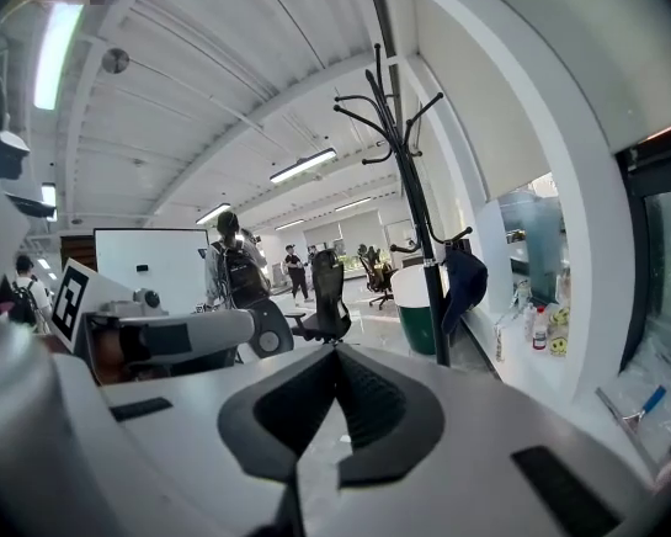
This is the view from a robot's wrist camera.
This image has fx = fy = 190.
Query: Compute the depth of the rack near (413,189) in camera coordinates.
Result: approximately 21.0 in
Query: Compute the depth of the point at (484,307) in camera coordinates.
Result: approximately 46.5 in
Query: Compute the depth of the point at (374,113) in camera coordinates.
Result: approximately 85.0 in
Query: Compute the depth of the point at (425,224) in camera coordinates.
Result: approximately 21.3 in
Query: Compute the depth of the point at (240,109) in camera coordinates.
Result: approximately 61.4 in
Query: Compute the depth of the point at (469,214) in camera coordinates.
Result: approximately 43.7 in
